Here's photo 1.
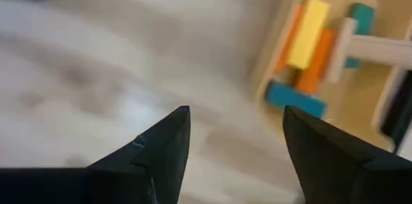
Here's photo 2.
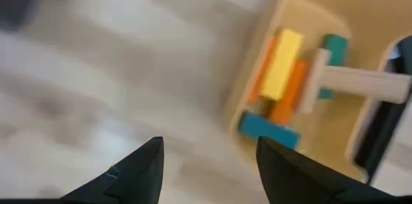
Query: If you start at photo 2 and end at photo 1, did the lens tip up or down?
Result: down
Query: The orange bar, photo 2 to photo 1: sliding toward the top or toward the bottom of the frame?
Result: toward the top
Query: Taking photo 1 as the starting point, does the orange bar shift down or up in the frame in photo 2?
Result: down
